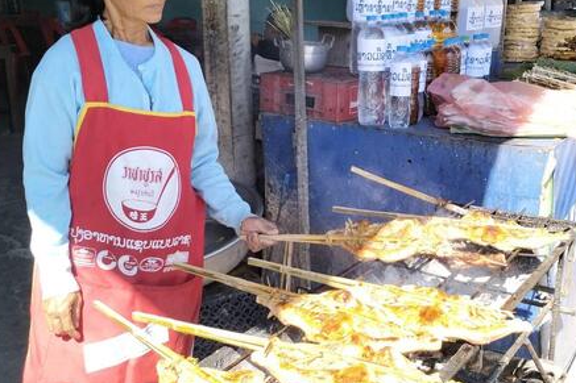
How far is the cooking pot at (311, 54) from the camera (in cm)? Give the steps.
Edges: (277, 43), (334, 40)
Real span ~ 35.4 cm
Span in pixels = sqrt((334 - 277)**2 + (43 - 40)**2) = 57 px
Focal length ~ 730 px
Distance from the camera = focal length * real span / span in pixels = 730 * 35.4 / 57 = 453.4 cm
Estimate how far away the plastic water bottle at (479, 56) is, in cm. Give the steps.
Edges: (480, 33), (475, 78)
Real span ~ 30.0 cm
Span in pixels = sqrt((480 - 475)**2 + (78 - 33)**2) = 45 px
Distance from the camera = focal length * real span / span in pixels = 730 * 30.0 / 45 = 486.7 cm
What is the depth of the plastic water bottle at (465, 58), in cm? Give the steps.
Edges: (466, 35), (466, 76)
Real span ~ 26.8 cm
Span in pixels = 76 - 35 = 41 px
Distance from the camera = focal length * real span / span in pixels = 730 * 26.8 / 41 = 477.2 cm
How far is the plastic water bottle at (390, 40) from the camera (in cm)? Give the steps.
Edges: (383, 20), (388, 68)
Real span ~ 26.3 cm
Span in pixels = sqrt((388 - 383)**2 + (68 - 20)**2) = 48 px
Distance from the camera = focal length * real span / span in pixels = 730 * 26.3 / 48 = 400.0 cm
